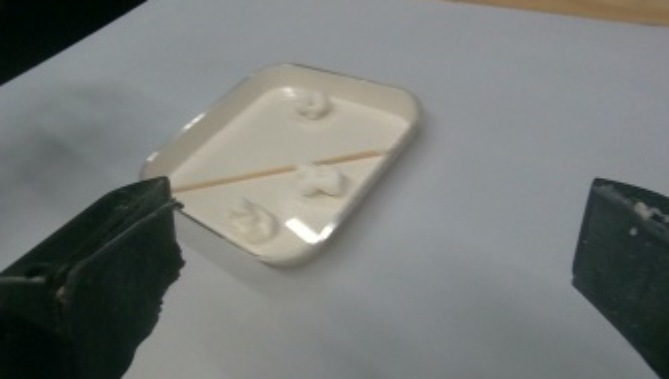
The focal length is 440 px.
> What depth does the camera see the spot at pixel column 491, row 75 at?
About 31 cm from the camera.
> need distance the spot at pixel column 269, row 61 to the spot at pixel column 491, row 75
The distance is about 19 cm.
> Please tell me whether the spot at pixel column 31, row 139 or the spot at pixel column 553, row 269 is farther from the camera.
That would be the spot at pixel column 31, row 139.
